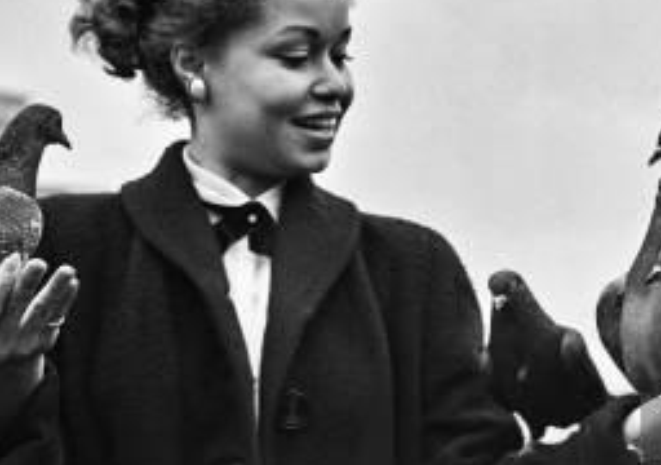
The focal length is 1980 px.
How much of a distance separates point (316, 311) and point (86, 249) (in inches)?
9.9

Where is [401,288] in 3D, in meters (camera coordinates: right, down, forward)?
(0.08, 0.06, 2.15)

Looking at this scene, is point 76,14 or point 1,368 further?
point 76,14

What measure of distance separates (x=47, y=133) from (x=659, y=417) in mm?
722

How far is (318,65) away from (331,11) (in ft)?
0.18

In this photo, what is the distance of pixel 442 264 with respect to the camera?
2189mm

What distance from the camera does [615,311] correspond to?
5.68 ft

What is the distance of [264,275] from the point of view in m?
2.07

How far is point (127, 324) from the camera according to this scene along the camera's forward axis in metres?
2.01

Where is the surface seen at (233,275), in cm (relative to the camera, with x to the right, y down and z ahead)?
(-10, 4, 206)

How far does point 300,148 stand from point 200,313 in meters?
0.20

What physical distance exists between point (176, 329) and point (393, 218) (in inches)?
13.0

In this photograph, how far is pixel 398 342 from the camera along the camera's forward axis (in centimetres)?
211

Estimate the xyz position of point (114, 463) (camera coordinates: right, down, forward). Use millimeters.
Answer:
(-214, 230, 1986)

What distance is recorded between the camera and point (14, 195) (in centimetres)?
191

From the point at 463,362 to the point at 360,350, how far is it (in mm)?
130

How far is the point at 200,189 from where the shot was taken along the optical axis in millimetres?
2076

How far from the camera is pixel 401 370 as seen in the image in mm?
2094

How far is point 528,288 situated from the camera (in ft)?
6.03
